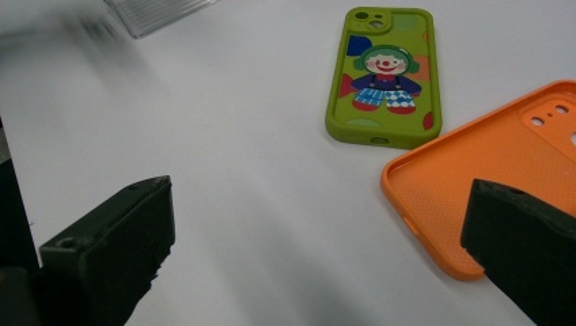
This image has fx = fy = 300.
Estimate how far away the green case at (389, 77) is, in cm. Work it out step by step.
Physical size ≈ 7.2 cm
Endpoints: (334, 75), (436, 79)
Size in the image = √((436 - 334)² + (79 - 75)²) = 102 px
Depth = focal length × physical size / size in the image = 300 × 7.2 / 102 = 21.2 cm
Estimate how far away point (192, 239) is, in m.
0.17
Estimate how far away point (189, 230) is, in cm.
17.8
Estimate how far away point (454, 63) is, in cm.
23.3
